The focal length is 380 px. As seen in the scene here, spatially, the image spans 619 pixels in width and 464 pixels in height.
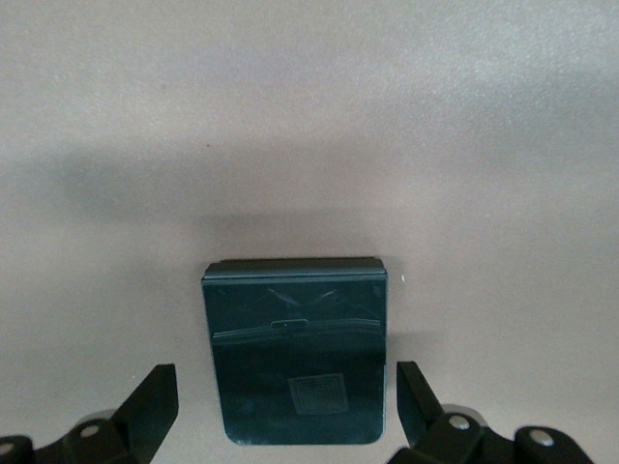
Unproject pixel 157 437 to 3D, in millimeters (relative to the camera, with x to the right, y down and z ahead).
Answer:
(-54, 72, 130)

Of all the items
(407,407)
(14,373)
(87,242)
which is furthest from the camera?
(14,373)

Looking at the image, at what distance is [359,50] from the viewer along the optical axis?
0.426ft

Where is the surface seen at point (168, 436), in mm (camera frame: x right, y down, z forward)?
(-71, 101, 184)

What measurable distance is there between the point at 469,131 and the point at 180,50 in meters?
0.108

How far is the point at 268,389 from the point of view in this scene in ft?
0.502

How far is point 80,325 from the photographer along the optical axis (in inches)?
6.57

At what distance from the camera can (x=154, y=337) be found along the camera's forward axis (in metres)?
0.168

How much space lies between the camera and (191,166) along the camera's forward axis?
14.4 centimetres

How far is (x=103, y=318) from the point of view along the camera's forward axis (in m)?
0.165

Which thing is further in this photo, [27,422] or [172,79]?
[27,422]

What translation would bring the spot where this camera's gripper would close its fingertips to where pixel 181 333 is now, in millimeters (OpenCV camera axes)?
(-47, -15, 3)

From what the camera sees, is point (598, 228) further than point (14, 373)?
No

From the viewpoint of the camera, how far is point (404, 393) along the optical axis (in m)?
0.135

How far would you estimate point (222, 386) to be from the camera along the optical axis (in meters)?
0.152

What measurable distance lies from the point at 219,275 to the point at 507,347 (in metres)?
0.127

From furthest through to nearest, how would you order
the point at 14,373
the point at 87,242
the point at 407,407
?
the point at 14,373
the point at 87,242
the point at 407,407

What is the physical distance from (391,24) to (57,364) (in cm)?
20.3

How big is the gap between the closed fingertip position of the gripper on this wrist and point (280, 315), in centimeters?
3.5

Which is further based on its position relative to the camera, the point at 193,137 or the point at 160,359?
the point at 160,359

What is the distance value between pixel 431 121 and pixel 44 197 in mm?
154

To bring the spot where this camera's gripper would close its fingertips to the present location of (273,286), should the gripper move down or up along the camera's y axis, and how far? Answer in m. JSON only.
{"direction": "up", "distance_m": 0.040}

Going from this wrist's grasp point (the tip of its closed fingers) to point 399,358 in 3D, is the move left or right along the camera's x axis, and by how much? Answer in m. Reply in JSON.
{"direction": "right", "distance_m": 0.050}

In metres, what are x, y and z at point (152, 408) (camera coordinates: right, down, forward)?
(-0.054, 0.059, 0.126)

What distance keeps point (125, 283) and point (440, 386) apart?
147 mm

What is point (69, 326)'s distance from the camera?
16.7 centimetres

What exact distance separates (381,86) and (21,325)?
18.6 centimetres
